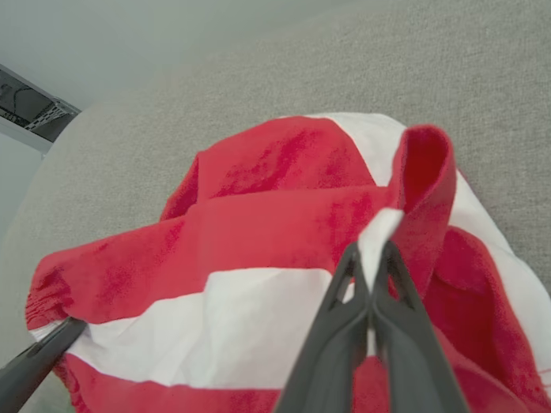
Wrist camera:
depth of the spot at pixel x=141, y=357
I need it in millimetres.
204 millimetres

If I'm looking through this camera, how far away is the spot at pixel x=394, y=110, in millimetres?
224 millimetres

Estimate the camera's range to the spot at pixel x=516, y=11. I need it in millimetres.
208 millimetres

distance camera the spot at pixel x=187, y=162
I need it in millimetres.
327 millimetres

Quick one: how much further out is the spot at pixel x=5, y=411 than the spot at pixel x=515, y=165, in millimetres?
59 millimetres

